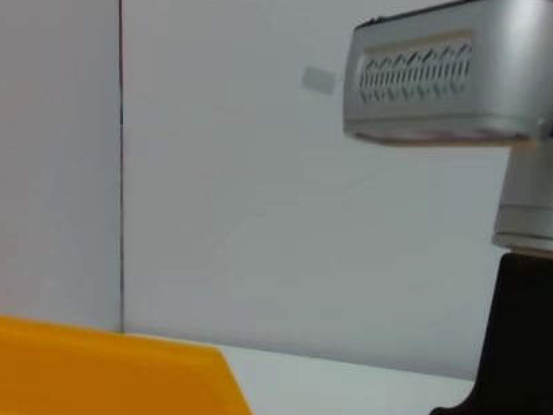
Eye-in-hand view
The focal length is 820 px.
| closer one (the surface at (511,22), the surface at (525,406)) | surface at (511,22) |
| the surface at (368,3) / the surface at (296,76) distance (centimetres) | 9.0 |
| distance from camera to the surface at (341,27) (centimetres) | 75.7 |
| camera range to the surface at (296,76) (centimetres) | 77.2 |
| the surface at (145,330) range from camera (centimetres) | 85.0 |
| the surface at (394,8) depth (centimetres) | 74.4 |
| 3D distance between the surface at (145,330) and the surface at (394,8) (centimetres) | 40.2 |
